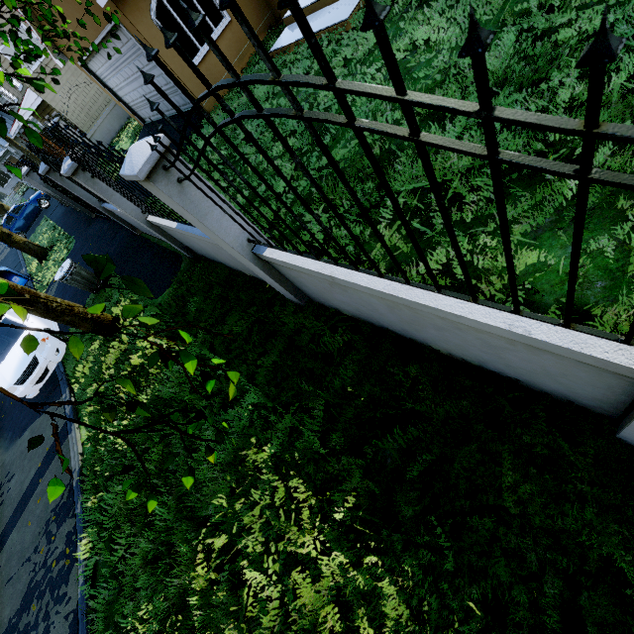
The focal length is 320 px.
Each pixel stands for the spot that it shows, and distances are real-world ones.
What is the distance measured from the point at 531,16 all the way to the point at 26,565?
11.6m

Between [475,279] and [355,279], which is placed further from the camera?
[475,279]

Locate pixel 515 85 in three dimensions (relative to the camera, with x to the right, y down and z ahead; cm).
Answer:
(233, -271, 372)

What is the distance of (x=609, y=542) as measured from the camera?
79.2 inches

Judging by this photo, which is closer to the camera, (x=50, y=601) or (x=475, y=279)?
(x=475, y=279)

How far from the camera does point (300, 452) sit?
3.47 metres

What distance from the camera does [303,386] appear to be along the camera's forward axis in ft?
12.5

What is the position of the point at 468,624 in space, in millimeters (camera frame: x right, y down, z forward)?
(1083, 2206, 2273)

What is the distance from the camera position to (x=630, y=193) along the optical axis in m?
2.62

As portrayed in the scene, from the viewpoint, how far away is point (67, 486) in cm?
589

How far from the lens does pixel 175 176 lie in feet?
9.23

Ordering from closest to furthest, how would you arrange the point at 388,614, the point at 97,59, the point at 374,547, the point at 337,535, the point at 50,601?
1. the point at 388,614
2. the point at 374,547
3. the point at 337,535
4. the point at 50,601
5. the point at 97,59

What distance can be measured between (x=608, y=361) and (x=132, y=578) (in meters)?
5.45

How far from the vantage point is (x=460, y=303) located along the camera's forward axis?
79.4 inches

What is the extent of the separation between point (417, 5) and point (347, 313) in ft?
20.9

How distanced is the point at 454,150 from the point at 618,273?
273 cm

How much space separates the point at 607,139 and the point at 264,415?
379cm

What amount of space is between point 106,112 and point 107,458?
2033cm

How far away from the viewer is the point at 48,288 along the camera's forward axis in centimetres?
1270

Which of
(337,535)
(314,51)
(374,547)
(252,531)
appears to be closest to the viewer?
(314,51)

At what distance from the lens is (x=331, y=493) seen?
3.03 meters

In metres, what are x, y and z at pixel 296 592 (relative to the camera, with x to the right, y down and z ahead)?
(-0.18, 2.49, 2.86)
